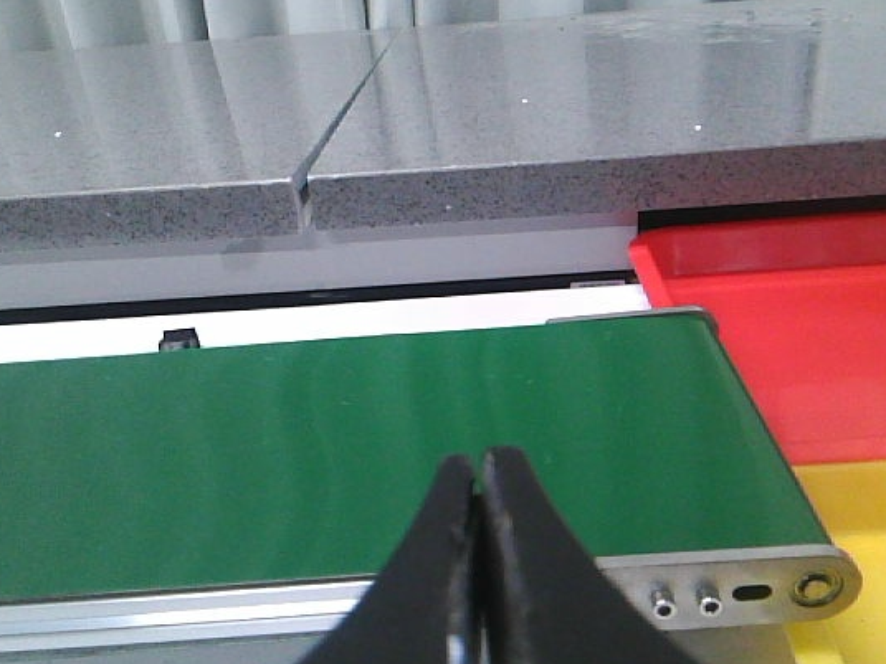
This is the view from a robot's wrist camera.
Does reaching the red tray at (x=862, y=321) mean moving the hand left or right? right
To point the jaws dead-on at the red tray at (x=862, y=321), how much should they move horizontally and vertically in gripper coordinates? 0.228m to the right; 0.117m down
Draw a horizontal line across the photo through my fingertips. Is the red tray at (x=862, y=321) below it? no
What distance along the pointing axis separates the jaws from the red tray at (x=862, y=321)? 0.360m
